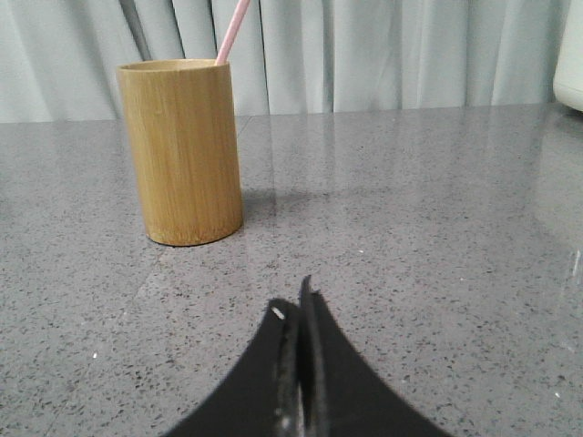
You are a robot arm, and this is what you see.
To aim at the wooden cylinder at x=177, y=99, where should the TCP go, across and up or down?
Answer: Left 79 millimetres, up 33 millimetres.
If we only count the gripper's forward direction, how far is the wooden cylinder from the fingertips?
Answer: About 209 millimetres.
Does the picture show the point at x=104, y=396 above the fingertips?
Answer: No.
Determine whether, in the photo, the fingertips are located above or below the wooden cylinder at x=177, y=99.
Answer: Below.
